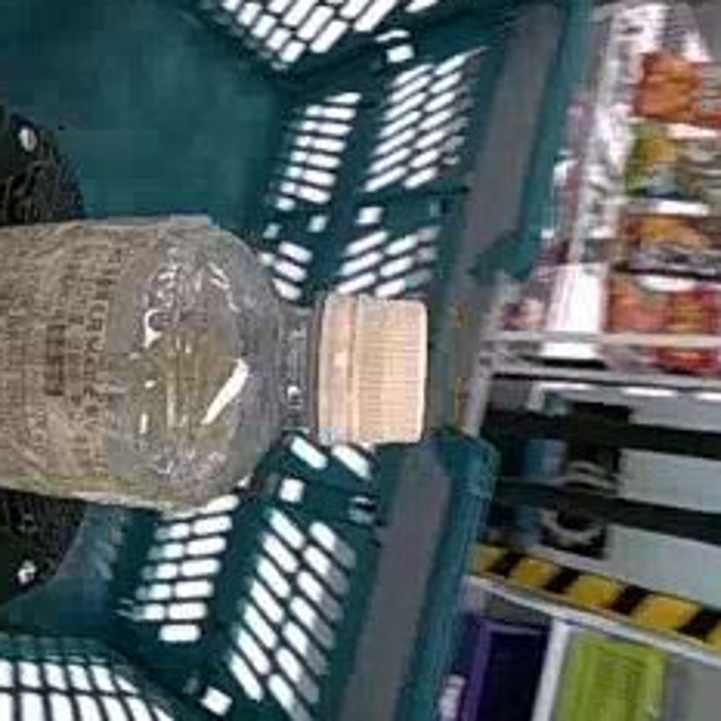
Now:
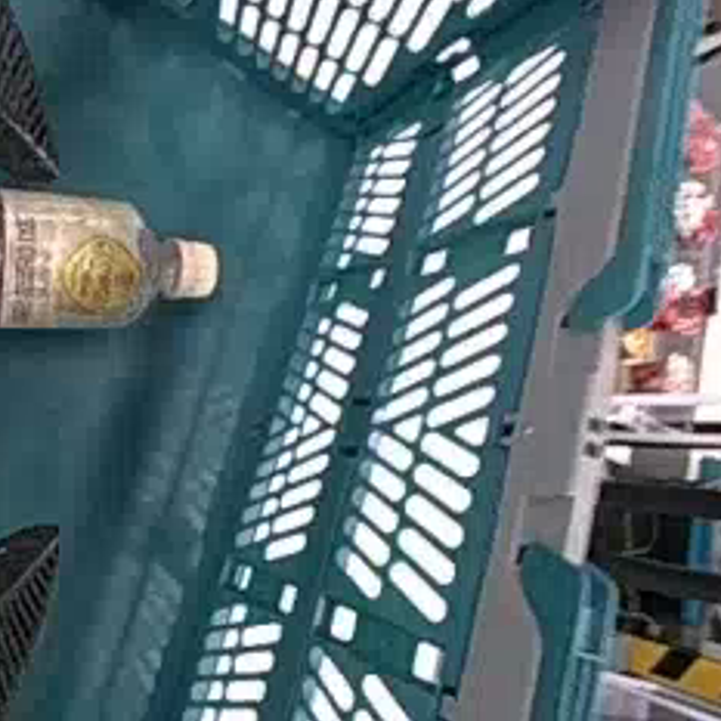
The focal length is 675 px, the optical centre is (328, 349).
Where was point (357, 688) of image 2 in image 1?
[306, 532]
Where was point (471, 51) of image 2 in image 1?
[407, 38]
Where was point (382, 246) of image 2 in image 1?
[322, 196]
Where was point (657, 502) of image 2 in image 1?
[506, 427]
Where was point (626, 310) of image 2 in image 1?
[519, 270]
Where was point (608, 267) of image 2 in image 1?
[508, 236]
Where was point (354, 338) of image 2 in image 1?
[298, 272]
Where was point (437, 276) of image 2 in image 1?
[372, 228]
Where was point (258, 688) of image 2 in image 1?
[218, 543]
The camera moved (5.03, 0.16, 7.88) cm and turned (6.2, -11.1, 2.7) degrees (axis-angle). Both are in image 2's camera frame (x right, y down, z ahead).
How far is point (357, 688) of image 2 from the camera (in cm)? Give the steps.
Same point in image 1: (306, 532)
Lens distortion: small
With the camera's turn undone = (306, 532) rotated by (-6.2, 11.1, -2.7) degrees = (450, 614)
Shift in x = 450 - 357 = 93 px
Pixels from centre = 450 - 328 = 122 px
Depth = (focal length * move right - pixels from centre * move ahead) / shift = (675 * 5.03 - 122 * 7.88) / 93 = (3395.25 - 961.36) / 93 = 2433.89 / 93 = 26.2 cm
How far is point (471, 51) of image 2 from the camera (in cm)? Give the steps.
Same point in image 1: (407, 38)
Lens distortion: small
With the camera's turn undone = (407, 38) rotated by (-6.2, 11.1, -2.7) degrees = (525, 106)
Shift in y = 106 - 51 = 55 px
Pixels from centre = 106 - 349 = -243 px
Depth = (focal length * move down - pixels from centre * move ahead) / shift = (675 * 0.16 - (-243) * 7.88) / 55 = (108 - (-1914.84)) / 55 = 2022.84 / 55 = 36.8 cm
